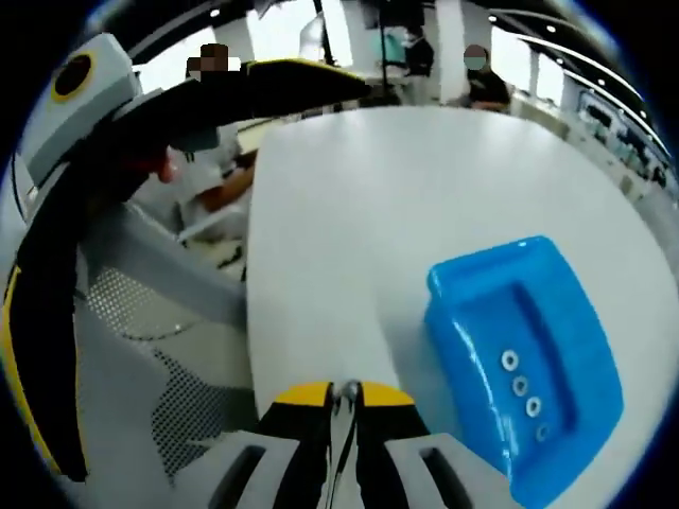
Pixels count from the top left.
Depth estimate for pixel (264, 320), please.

176 millimetres.

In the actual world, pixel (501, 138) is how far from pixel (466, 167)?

261 millimetres.

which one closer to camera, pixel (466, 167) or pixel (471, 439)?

Pixel (471, 439).

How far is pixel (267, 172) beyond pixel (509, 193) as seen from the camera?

100 millimetres.

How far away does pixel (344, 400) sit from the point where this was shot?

132 millimetres.

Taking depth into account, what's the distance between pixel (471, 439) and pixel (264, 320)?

178 millimetres.

